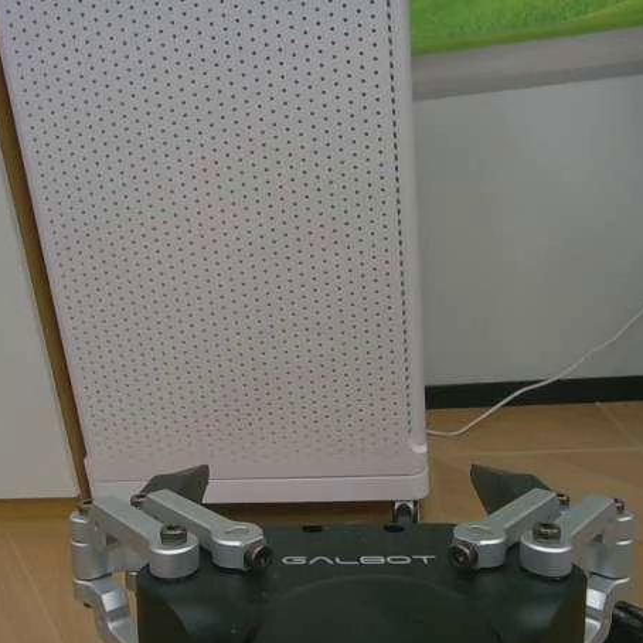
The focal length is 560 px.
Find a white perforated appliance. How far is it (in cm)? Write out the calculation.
Pixel: (217, 145)
Endpoints: (45, 256), (416, 240)
Span in pixels = sqrt((416 - 45)^2 + (256 - 240)^2) = 371 px
Real span ≈ 53.6 cm
Depth = focal length * real span / span in pixels = 560 * 53.6 / 371 = 80.9 cm
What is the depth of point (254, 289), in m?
0.79
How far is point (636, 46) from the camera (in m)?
1.07
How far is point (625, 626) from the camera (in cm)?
34.5
